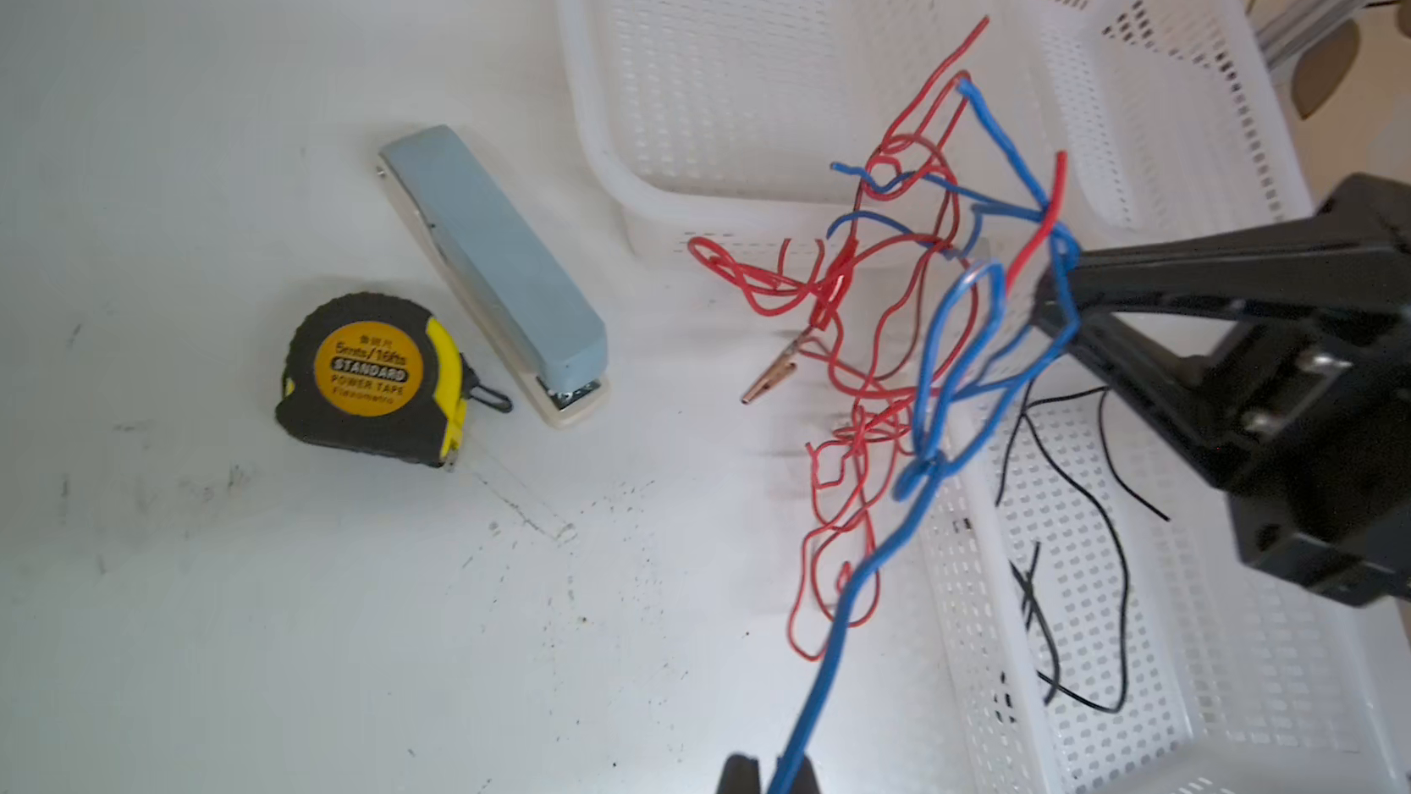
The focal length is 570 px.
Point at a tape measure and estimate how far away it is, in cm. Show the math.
Pixel: (383, 383)
Opposite edges: (385, 455), (413, 302)
Span in the image = sqrt((413 - 385)**2 + (455 - 302)**2) = 156 px
True span ~ 6.7 cm
Depth = focal length * true span / span in the image = 570 * 6.7 / 156 = 24.5 cm
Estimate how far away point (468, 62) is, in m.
0.338
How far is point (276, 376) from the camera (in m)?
0.269
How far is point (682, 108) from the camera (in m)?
0.378
